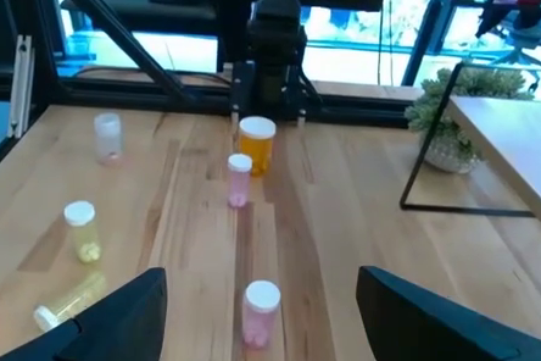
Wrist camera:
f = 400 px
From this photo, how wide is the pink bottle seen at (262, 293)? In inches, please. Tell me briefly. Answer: The pink bottle seen at (262, 293): about 1.0 in.
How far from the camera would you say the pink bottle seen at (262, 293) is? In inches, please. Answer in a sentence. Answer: Its depth is about 11.9 in.
